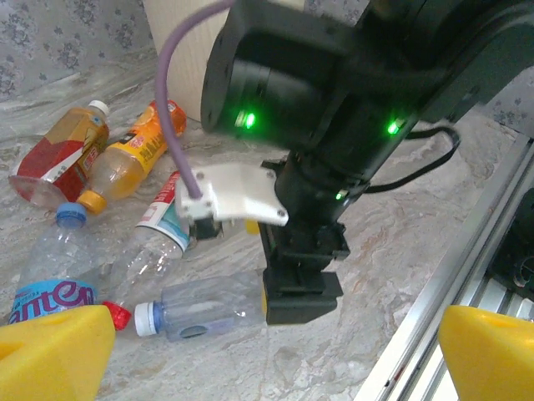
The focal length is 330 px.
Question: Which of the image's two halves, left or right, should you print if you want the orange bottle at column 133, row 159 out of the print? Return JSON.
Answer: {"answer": "right"}

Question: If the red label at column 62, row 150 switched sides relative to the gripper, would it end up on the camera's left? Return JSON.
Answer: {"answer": "no"}

